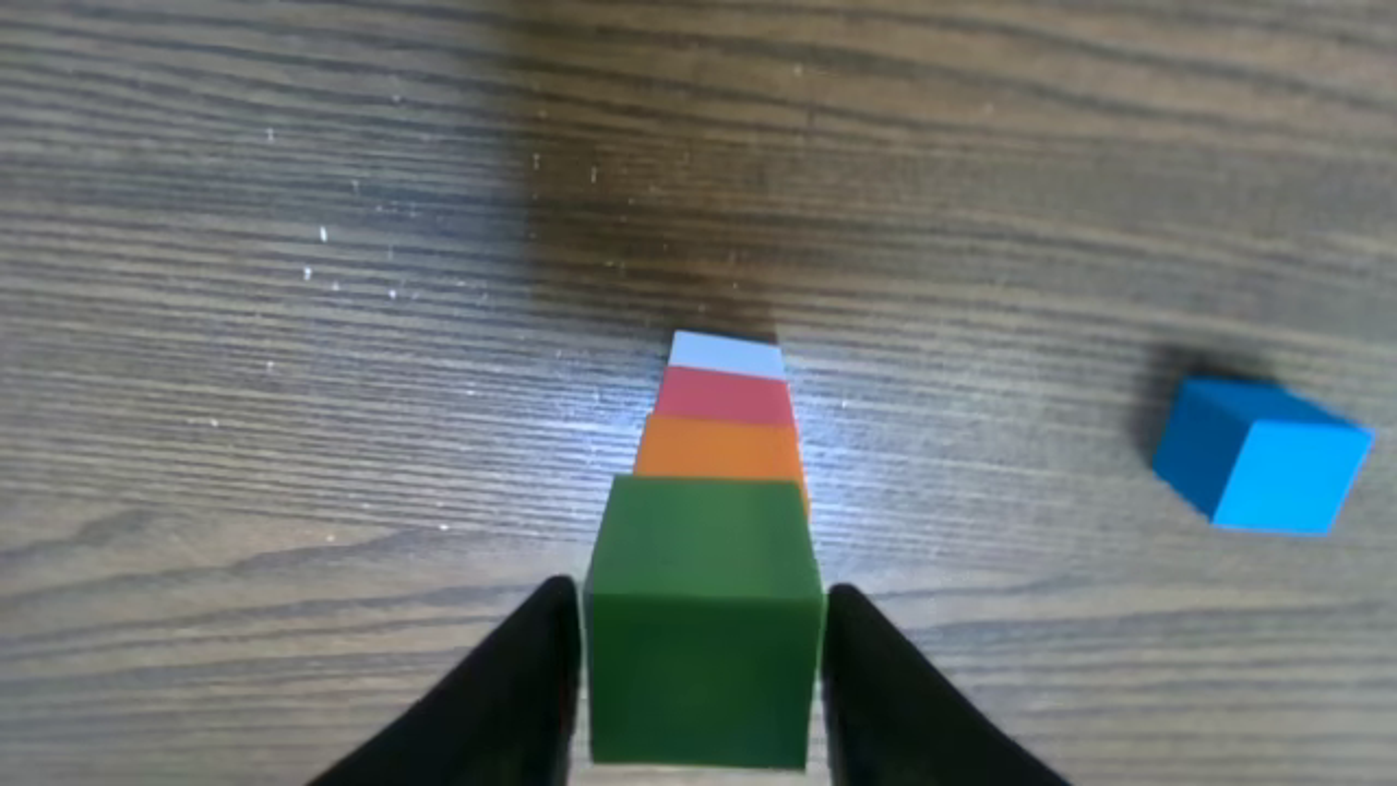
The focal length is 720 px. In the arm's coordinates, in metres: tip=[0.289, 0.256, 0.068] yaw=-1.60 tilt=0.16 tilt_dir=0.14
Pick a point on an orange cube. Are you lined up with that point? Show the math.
Orange cube: at (725, 450)
Spot straight below the gripper: (697, 619)
Offset right in the image: about 0.004 m
Offset up in the image: about 0.016 m
Image right, in the arm's axes = (cos(yaw), sin(yaw)) = (cos(-1.60), sin(-1.60)) = (-0.029, -1.000)
Image up, in the arm's axes = (-sin(yaw), cos(yaw)) = (1.000, -0.029)
Move = offset right * image right + offset up * image up = 0.004 * (-0.029, -1.000) + 0.016 * (1.000, -0.029) = (0.016, -0.004) m
Goal = tip + move = (0.289, 0.256) + (0.016, -0.004) = (0.305, 0.252) m
Distance to move = sqrt(0.016^2 + (-0.004)^2) = 0.016 m
Lined up (within 0.02 m)? 0.016 < 0.02, so yes
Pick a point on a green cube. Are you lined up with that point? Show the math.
Green cube: at (703, 623)
Spot straight below the gripper: (697, 619)
Offset right in the image: about 0.002 m
Offset up in the image: about 0.011 m
Image right, in the arm's axes = (cos(yaw), sin(yaw)) = (cos(-1.60), sin(-1.60)) = (-0.029, -1.000)
Image up, in the arm's axes = (-sin(yaw), cos(yaw)) = (1.000, -0.029)
Move = offset right * image right + offset up * image up = 0.002 * (-0.029, -1.000) + 0.011 * (1.000, -0.029) = (0.011, -0.002) m
Goal = tip + move = (0.289, 0.256) + (0.011, -0.002) = (0.300, 0.254) m
Distance to move = sqrt(0.011^2 + (-0.002)^2) = 0.011 m
Lined up (within 0.02 m)? 0.011 < 0.02, so yes
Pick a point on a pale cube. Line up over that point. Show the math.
Pale cube: at (725, 352)
Spot straight below the gripper: (697, 619)
Offset right in the image: about 0.003 m
Offset up in the image: about 0.018 m
Image right, in the arm's axes = (cos(yaw), sin(yaw)) = (cos(-1.60), sin(-1.60)) = (-0.029, -1.000)
Image up, in the arm's axes = (-sin(yaw), cos(yaw)) = (1.000, -0.029)
Move = offset right * image right + offset up * image up = 0.003 * (-0.029, -1.000) + 0.018 * (1.000, -0.029) = (0.018, -0.004) m
Goal = tip + move = (0.289, 0.256) + (0.018, -0.004) = (0.307, 0.252) m
Distance to move = sqrt(0.018^2 + (-0.004)^2) = 0.018 m
Lined up already (within 0.02 m)? 0.018 < 0.02, so yes
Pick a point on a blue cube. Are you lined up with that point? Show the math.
Blue cube: at (1262, 455)
Spot straight below the gripper: (697, 619)
Offset right in the image: about 0.119 m
Offset up in the image: about 0.002 m
Image right, in the arm's axes = (cos(yaw), sin(yaw)) = (cos(-1.60), sin(-1.60)) = (-0.029, -1.000)
Image up, in the arm's axes = (-sin(yaw), cos(yaw)) = (1.000, -0.029)
Move = offset right * image right + offset up * image up = 0.119 * (-0.029, -1.000) + 0.002 * (1.000, -0.029) = (-0.001, -0.119) m
Goal = tip + move = (0.289, 0.256) + (-0.001, -0.119) = (0.288, 0.137) m
Distance to move = sqrt((-0.001)^2 + (-0.119)^2) = 0.119 m
Lined up (within 0.02 m)? 0.119 >= 0.02, so no
